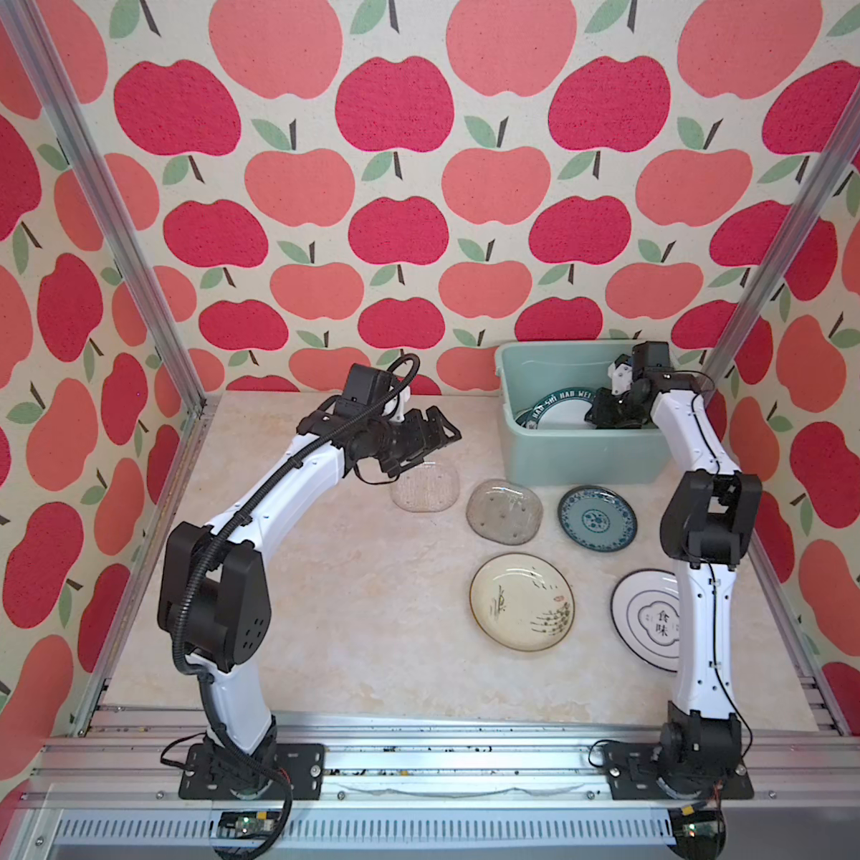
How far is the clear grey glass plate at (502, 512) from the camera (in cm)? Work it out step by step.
Edge pixels: (466, 499), (539, 526)
Physical size ≈ 15.0 cm
Size in pixels = √((539 - 466)² + (526 - 499)²) = 78 px
Focal length ≈ 520 px
Depth = focal length · physical size / size in pixels = 520 · 15.0 / 78 = 100.0 cm
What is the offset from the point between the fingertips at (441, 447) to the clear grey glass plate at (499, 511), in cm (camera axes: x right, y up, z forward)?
12.3, -12.7, 17.4
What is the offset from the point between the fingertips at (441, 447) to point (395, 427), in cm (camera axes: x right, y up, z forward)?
-7.1, 2.9, -10.4
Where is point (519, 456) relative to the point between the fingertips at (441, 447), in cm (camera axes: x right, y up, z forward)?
15.7, -1.7, 13.4
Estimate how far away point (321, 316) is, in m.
1.109
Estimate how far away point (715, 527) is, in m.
0.680
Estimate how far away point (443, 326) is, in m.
1.131
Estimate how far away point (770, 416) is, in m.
1.019
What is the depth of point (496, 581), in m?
0.938
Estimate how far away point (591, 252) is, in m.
1.006
